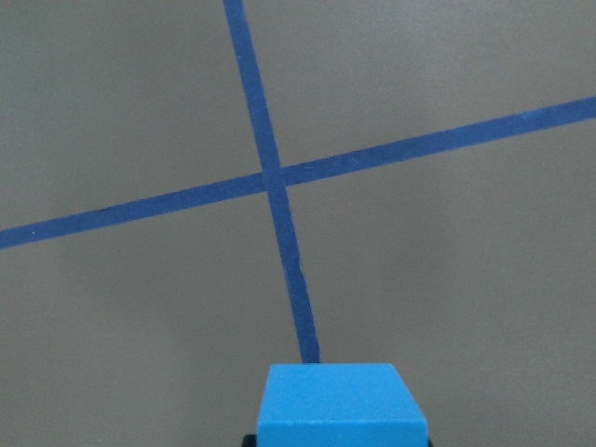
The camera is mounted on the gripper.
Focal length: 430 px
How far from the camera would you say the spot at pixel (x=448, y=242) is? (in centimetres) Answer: 20.8 cm
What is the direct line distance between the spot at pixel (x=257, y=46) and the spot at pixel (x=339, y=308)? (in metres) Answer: 0.140 m
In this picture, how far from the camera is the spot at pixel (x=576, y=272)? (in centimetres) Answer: 20.1 cm
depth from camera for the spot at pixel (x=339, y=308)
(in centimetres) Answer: 21.5 cm
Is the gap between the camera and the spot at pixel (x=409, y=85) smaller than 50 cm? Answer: yes
